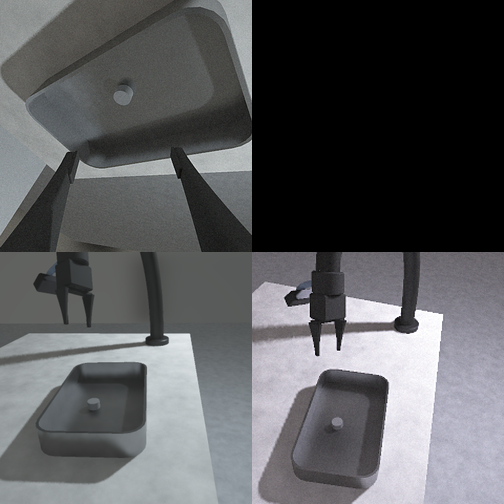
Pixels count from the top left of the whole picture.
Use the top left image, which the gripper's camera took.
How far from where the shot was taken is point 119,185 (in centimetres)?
241.4

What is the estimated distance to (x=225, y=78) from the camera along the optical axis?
242 mm

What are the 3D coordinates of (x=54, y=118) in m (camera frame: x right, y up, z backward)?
(-0.130, 0.014, -0.363)

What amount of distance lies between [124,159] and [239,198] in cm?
201.8

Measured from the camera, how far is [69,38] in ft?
0.871

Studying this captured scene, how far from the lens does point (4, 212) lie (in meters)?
0.597

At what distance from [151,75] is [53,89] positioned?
6.76 inches

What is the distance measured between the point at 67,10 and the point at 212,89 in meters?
0.208

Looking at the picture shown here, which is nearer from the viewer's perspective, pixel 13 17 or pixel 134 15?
pixel 134 15

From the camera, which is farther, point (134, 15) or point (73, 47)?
point (73, 47)

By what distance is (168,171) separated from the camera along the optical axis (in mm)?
425

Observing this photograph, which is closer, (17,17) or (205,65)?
(205,65)

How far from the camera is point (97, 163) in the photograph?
15.72 inches

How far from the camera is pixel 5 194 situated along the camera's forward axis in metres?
0.607

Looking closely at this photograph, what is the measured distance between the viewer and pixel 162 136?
1.140 feet

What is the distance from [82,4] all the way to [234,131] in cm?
25.3

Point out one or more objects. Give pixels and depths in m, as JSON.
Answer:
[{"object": "tray", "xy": [163, 85], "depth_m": 0.273}, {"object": "cap", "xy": [122, 94], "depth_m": 0.283}]

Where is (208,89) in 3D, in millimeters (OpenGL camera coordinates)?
(109, 49, -258)
